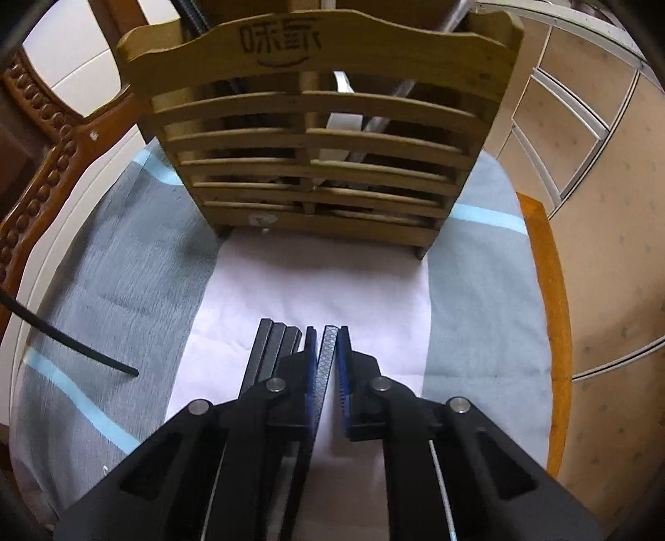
the surface at (374, 411) compared to the surface at (222, 167), nearer: The surface at (374, 411).
the surface at (429, 333) distance to camera: 12.5 cm.
depth gap the surface at (363, 236) vs the surface at (360, 374): 5.1 cm.
